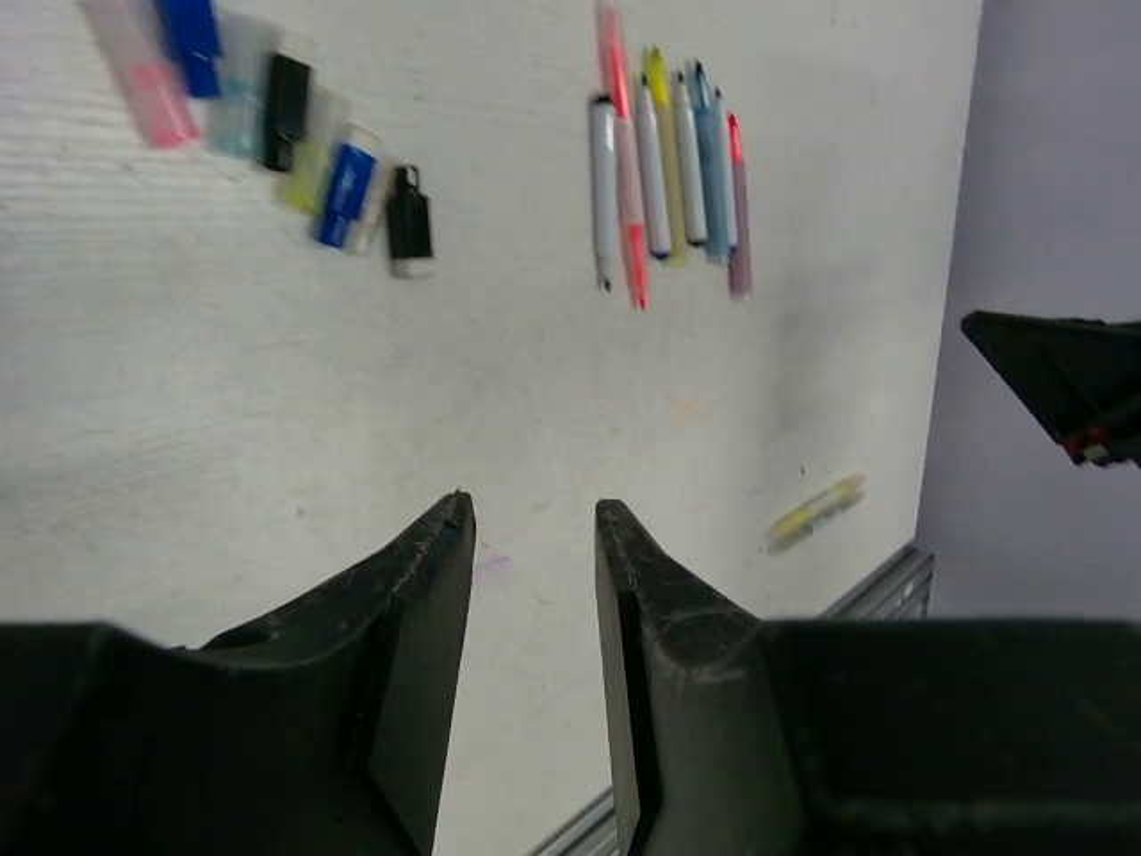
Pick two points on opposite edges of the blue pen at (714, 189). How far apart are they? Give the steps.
Physical size ≈ 10.4 cm
Endpoints: (704, 66), (721, 263)
Size in the image = sqrt((721 - 704)^2 + (263 - 66)^2) = 198 px
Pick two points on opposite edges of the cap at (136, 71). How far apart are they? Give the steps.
Physical size ≈ 1.5 cm
Endpoints: (116, 81), (165, 58)
Size in the image = sqrt((165 - 116)^2 + (81 - 58)^2) = 54 px
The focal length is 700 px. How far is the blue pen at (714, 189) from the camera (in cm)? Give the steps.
Depth = focal length * physical size / size in the image = 700 * 10.4 / 198 = 36.8 cm
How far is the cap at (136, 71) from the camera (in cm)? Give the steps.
Depth = focal length * physical size / size in the image = 700 * 1.5 / 54 = 19.4 cm
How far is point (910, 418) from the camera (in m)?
0.686
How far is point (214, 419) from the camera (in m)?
0.231
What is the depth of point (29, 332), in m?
0.192
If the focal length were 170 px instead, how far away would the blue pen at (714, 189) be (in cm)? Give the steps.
Depth = focal length * physical size / size in the image = 170 * 10.4 / 198 = 8.9 cm
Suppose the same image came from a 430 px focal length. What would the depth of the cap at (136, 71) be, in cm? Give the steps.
Depth = focal length * physical size / size in the image = 430 * 1.5 / 54 = 11.9 cm
